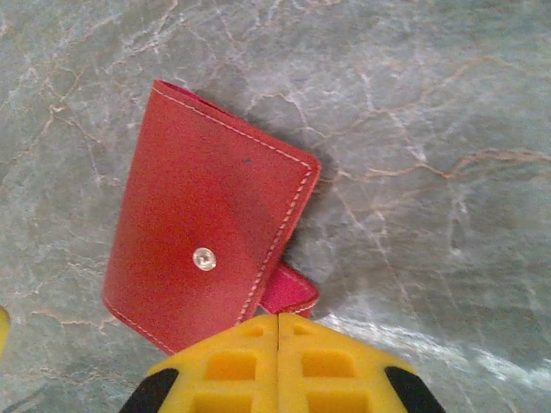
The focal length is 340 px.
[INFO] the spot at pixel (283, 277) camera distance: 126 millimeters
[INFO] more distant: the spot at pixel (129, 394) or the spot at pixel (372, 153): The spot at pixel (129, 394)
[INFO] the spot at pixel (52, 361) distance from lens: 228 millimeters
[INFO] the spot at pixel (229, 149) distance to camera: 118 millimeters
